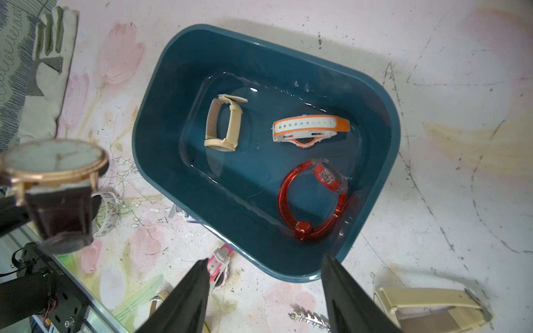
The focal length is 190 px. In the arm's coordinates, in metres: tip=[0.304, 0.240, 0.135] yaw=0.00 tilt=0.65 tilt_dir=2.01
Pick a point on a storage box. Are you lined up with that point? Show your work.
Storage box: at (158, 120)
Where the gripper would land if lowered vertically: (294, 228)
Offset right in the picture ≈ -0.162 m
Offset up in the picture ≈ 0.112 m
Picture right, in the arm's axes = (cos(yaw), sin(yaw)) = (cos(0.00), sin(0.00)) = (1.000, 0.000)
Picture up, in the arm's axes = (-sin(yaw), cos(yaw)) = (0.000, 1.000)
Move = offset right * picture right + offset up * picture up = -0.162 * (1.000, 0.000) + 0.112 * (0.000, 1.000) = (-0.162, 0.112) m
New position = tip + move = (0.304, 0.240) + (-0.162, 0.112) = (0.142, 0.352) m
Distance to move = sqrt((-0.162)^2 + 0.112^2) = 0.197 m
Lined up (within 0.02 m)? 0.197 >= 0.02, so no
